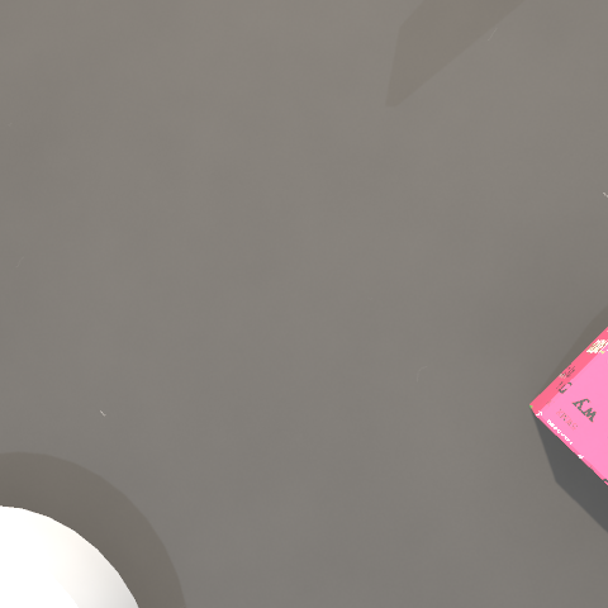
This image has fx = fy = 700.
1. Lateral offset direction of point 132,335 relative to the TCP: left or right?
left
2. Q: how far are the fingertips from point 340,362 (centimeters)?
10.5 centimeters
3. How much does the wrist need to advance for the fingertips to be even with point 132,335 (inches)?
4.5 inches
